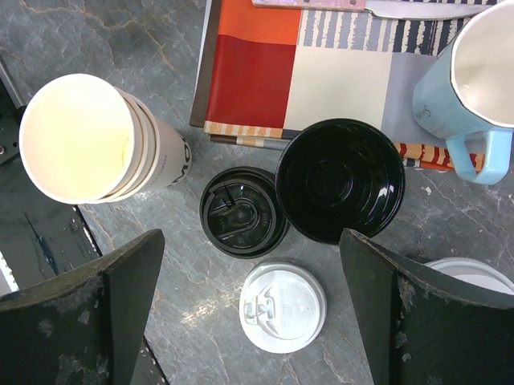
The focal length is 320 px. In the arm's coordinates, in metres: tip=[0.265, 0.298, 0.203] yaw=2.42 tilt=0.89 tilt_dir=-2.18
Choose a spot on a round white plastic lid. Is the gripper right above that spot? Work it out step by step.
Round white plastic lid: pixel (474, 272)
Where the gripper would land: (273, 219)
Error right in the image ≈ 0.142 m
Error up in the image ≈ -0.035 m
Image right, in the arm's axes = (cos(yaw), sin(yaw)) = (cos(2.42), sin(2.42)) = (-0.751, 0.661)
Image up, in the arm's axes = (-sin(yaw), cos(yaw)) = (-0.661, -0.751)
Move = error right × image right + error up × image up = 0.142 × (-0.751, 0.661) + (-0.035) × (-0.661, -0.751) = (-0.084, 0.120) m
Goal = tip + move = (0.265, 0.298) + (-0.084, 0.120) = (0.181, 0.418) m
Length of the move = √((-0.084)² + 0.120²) = 0.146 m
Lined up (within 0.02 m)? 0.146 ≥ 0.02, so no
